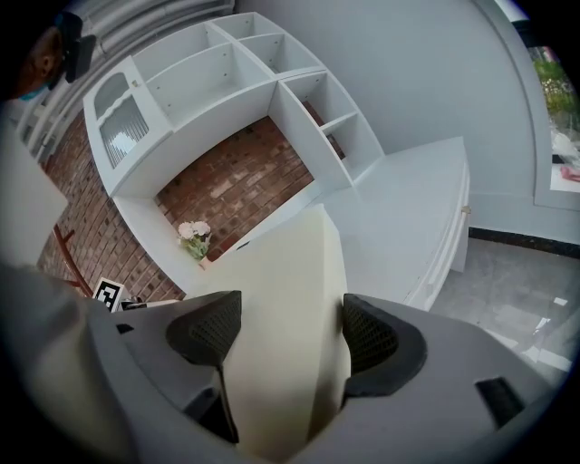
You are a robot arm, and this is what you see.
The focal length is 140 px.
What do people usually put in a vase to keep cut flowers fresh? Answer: Water
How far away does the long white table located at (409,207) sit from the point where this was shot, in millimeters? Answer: The range from the camera to the long white table located at (409,207) is 243 mm.
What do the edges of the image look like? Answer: The view is bent by a wide-angle lens, and the corners are dark.
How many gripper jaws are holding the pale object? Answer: Two
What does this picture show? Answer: A gripper holds a pale, block-like object in front of a white desk with shelves, with a brick-patterned wall and some flowers behind.
